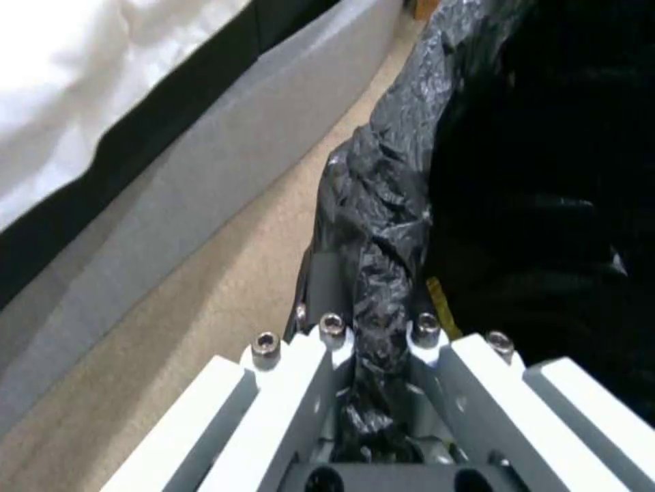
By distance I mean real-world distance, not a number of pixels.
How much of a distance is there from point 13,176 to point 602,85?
38.6cm

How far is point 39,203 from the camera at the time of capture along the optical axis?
30.0cm

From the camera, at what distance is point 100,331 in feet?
1.633

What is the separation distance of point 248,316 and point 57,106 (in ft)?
1.096

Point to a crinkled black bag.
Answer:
(383, 206)

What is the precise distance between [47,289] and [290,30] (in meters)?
0.480

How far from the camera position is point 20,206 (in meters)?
0.269

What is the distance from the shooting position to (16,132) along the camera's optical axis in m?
0.240

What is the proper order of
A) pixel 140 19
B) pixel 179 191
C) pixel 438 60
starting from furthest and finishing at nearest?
1. pixel 179 191
2. pixel 140 19
3. pixel 438 60

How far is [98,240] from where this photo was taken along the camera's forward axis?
1.420 ft

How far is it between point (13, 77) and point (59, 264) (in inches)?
9.22

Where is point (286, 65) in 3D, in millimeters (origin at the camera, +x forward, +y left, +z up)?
(586, 74, 238)

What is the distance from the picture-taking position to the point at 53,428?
0.445 m

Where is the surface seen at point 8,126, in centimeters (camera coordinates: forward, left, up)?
(23.4, 22.7, 6.3)

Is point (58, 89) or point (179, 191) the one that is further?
point (179, 191)

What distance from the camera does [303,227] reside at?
630mm

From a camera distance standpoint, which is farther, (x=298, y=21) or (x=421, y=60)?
(x=298, y=21)

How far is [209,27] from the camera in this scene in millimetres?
382
